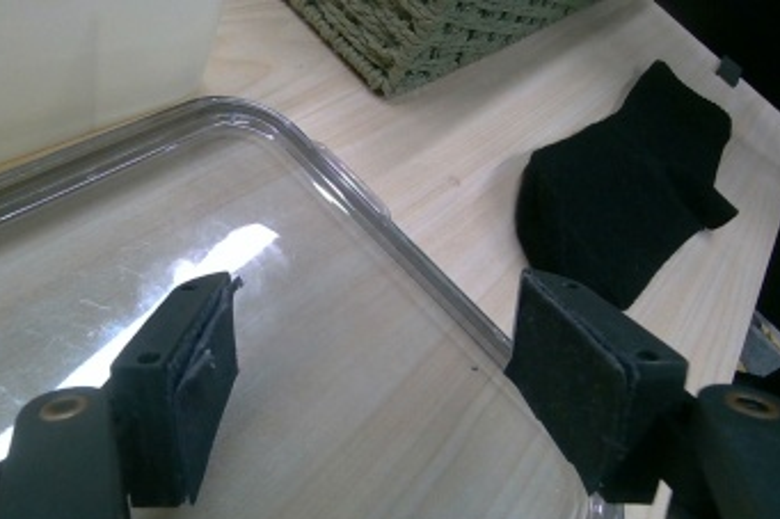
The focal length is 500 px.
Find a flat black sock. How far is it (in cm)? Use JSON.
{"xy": [632, 195], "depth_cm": 25.5}
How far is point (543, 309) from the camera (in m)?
0.090
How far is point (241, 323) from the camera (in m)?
0.148
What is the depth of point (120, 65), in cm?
14.0
